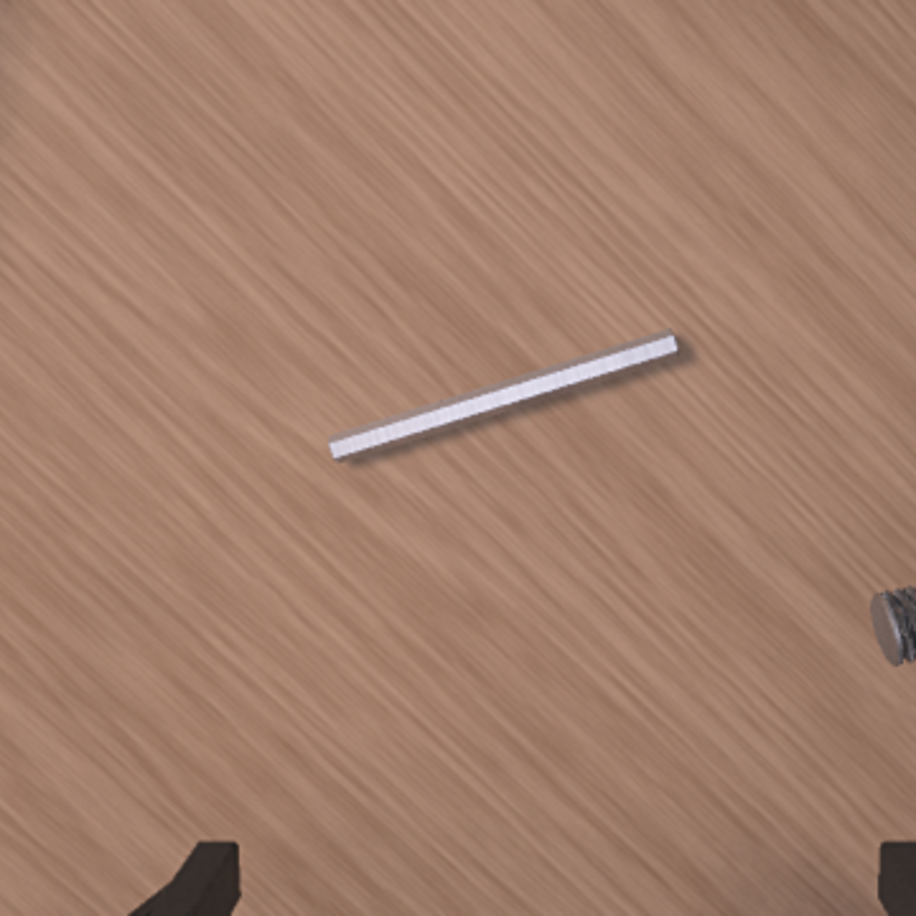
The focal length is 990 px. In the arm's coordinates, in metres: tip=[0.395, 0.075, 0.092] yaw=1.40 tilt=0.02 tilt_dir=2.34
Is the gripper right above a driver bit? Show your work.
Driver bit: at (505, 395)
Where the gripper would land: (553, 636)
Error right in the picture ≈ -0.011 m
Error up in the picture ≈ 0.058 m
Picture right, in the arm's axes = (cos(yaw), sin(yaw)) = (cos(1.40), sin(1.40)) = (0.170, 0.985)
Picture up, in the arm's axes = (-sin(yaw), cos(yaw)) = (-0.985, 0.170)
Move = error right · picture right + error up · picture up = -0.011 · (0.170, 0.985) + 0.058 · (-0.985, 0.170) = (-0.059, -0.001) m
New position = tip + move = (0.395, 0.075) + (-0.059, -0.001) = (0.336, 0.074) m
Length of the move = √((-0.059)² + (-0.001)²) = 0.059 m
Lined up (within 0.02 m)? 0.059 ≥ 0.02, so no
